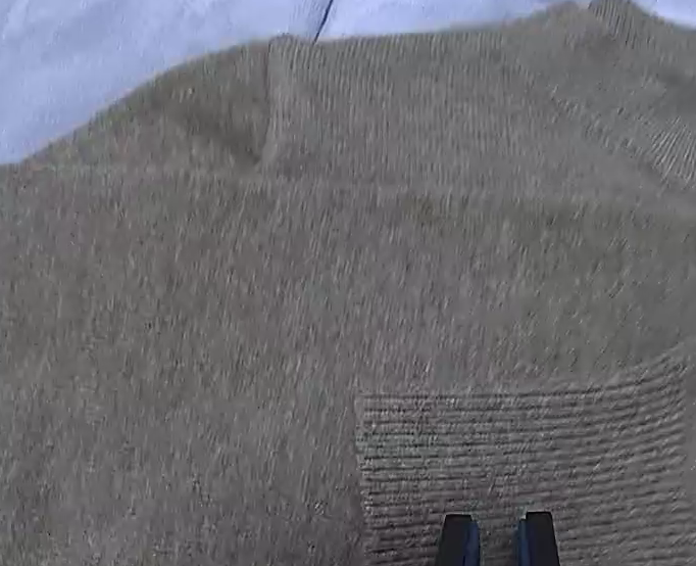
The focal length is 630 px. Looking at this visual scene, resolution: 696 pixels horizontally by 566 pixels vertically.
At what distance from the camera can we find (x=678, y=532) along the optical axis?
122 millimetres

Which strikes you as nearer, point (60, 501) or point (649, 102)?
point (60, 501)

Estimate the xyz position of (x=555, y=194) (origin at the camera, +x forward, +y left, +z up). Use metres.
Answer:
(0.160, -0.054, 0.024)

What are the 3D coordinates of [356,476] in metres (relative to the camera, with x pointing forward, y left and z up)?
(0.132, -0.001, -0.041)

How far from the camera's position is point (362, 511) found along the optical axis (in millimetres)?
129

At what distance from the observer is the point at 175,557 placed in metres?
0.126

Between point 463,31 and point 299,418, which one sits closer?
point 299,418

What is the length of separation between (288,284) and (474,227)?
0.157 ft

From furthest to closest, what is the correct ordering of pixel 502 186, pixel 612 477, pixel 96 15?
pixel 96 15, pixel 502 186, pixel 612 477

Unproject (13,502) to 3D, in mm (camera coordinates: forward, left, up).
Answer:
(134, 85, -48)

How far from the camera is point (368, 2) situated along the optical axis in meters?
0.206

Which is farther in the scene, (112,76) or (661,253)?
(112,76)

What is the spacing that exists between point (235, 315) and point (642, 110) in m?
0.130

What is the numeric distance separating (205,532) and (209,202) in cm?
8.2

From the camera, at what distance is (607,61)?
7.06 inches

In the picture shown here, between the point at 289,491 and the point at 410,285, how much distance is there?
0.056 meters

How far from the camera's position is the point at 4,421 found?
0.143 m

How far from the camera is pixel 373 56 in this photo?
0.188m

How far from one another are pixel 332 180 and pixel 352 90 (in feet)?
0.112

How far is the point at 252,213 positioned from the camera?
0.532ft

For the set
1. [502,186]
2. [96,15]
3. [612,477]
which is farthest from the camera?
[96,15]

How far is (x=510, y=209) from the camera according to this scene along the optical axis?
15.8cm

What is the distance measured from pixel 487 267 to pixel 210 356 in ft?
0.229
